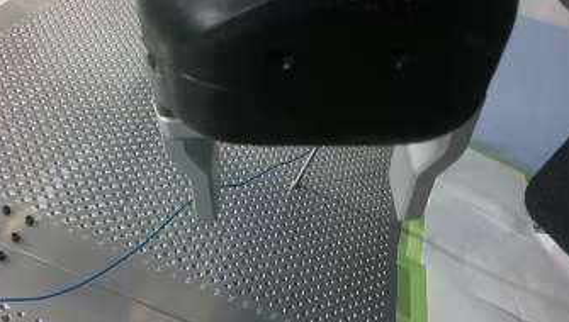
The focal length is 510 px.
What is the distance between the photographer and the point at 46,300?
0.56 m

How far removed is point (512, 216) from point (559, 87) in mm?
494

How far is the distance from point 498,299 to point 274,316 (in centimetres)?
42.3

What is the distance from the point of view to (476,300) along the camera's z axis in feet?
2.74

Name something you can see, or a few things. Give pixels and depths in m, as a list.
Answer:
- thin post [304, 168]: 0.852 m

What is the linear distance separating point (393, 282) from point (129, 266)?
0.39 metres

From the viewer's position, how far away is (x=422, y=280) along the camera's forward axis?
812mm

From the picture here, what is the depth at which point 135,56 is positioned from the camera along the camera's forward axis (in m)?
0.95

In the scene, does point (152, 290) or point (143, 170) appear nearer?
point (152, 290)

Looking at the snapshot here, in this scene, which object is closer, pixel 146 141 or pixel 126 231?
pixel 126 231

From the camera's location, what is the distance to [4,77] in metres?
0.78

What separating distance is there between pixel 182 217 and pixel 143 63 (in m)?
0.36

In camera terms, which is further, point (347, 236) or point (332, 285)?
point (347, 236)

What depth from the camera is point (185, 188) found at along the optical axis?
2.491ft

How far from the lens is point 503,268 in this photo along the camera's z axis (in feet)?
3.07

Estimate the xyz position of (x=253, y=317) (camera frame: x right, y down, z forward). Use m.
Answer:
(-0.039, 0.200, 0.645)

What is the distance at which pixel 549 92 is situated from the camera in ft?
4.51

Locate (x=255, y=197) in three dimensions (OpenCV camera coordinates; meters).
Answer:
(-0.045, 0.057, 0.802)
